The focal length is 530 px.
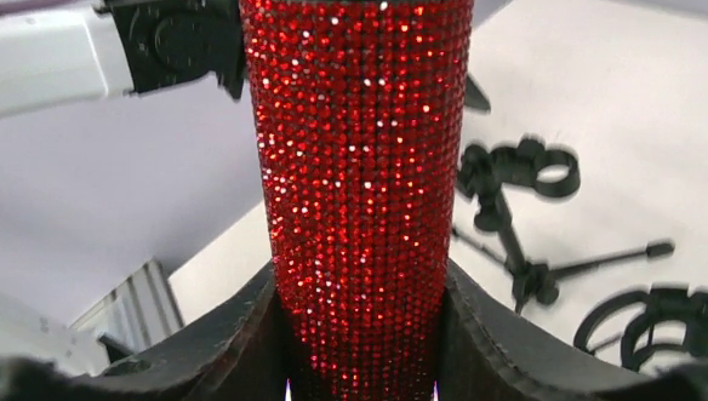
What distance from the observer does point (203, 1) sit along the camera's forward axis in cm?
36.8

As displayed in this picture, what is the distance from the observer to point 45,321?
18.02 inches

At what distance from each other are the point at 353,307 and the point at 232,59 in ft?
1.00

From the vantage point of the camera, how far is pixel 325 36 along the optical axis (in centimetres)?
7.7

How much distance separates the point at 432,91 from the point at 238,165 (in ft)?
2.32

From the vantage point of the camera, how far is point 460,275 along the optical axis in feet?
0.40

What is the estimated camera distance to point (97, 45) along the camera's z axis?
12.72 inches

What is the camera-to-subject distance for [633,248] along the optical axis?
1.488 ft

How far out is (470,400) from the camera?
9.4 cm

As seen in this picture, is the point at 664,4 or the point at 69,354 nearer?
the point at 69,354

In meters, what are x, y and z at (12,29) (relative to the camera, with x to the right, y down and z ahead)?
(-0.195, -0.098, 0.304)

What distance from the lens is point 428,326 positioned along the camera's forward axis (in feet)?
0.36

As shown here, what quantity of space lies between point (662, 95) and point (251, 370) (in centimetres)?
58.9

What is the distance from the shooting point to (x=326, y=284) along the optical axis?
0.10 meters

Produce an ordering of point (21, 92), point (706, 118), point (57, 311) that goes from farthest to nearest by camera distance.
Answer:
point (57, 311) > point (706, 118) > point (21, 92)

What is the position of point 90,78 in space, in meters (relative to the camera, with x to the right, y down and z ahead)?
(-0.165, -0.077, 0.332)

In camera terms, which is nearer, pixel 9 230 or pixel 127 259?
pixel 9 230

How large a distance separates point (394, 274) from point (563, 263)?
424mm

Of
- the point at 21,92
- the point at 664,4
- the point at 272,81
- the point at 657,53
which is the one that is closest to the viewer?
the point at 272,81

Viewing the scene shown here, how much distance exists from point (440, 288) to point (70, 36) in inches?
11.88

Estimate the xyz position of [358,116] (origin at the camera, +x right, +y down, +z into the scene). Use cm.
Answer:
(0.1, -1.3, 8.2)

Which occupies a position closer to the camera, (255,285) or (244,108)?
(255,285)

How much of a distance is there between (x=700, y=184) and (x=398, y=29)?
49.3cm
